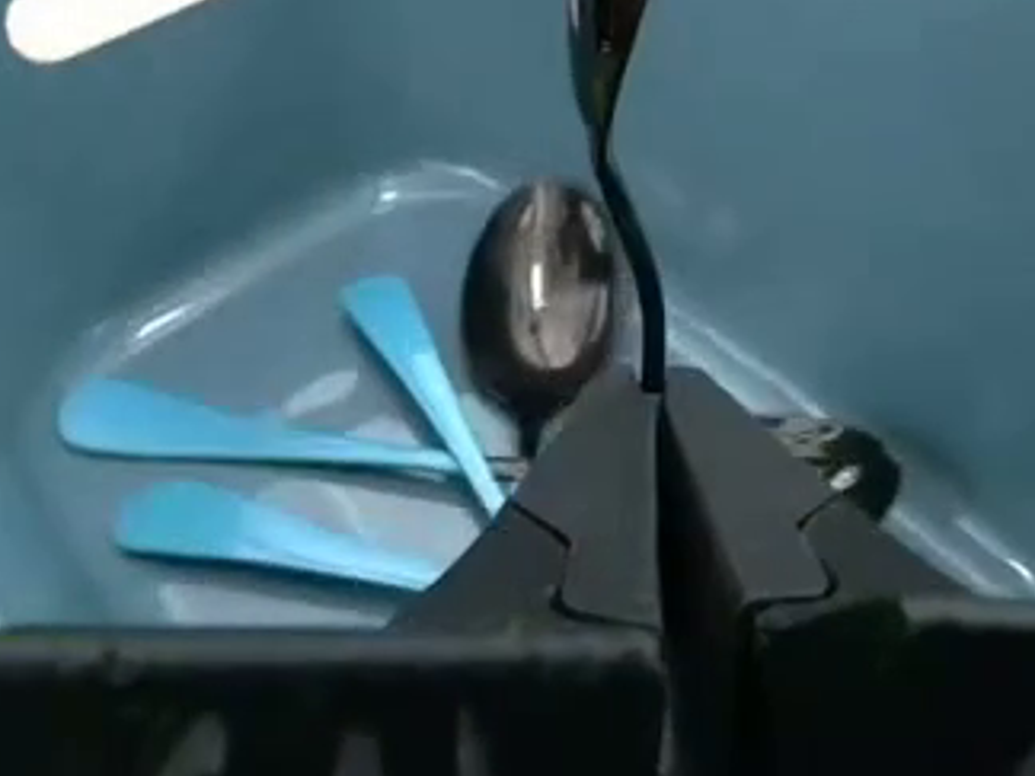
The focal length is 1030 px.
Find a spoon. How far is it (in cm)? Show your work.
Position in the image: (544, 260)
Opposite edges: (461, 319), (614, 319)
Size in pixels = 614 − 461 = 153 px
Real size ≈ 4.0 cm
Distance = focal length × real size ÷ size in pixels = 1030 × 4.0 ÷ 153 = 26.9 cm
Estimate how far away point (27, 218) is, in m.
0.25
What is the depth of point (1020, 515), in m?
0.21
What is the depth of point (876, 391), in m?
0.23
